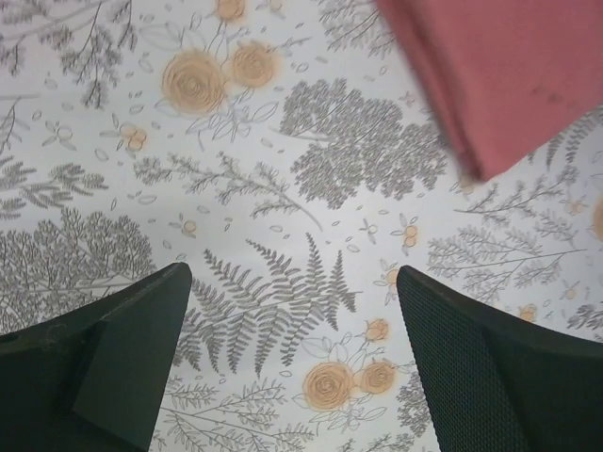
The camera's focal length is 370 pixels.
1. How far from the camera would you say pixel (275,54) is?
Roughly 24.7 centimetres.
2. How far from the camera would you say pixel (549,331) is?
Roughly 8.4 centimetres.
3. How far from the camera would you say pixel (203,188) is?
Roughly 24.7 centimetres.
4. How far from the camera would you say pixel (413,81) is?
Roughly 26.9 centimetres.
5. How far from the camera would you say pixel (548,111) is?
Roughly 28.0 centimetres.
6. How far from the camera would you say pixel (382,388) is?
Roughly 29.3 centimetres.
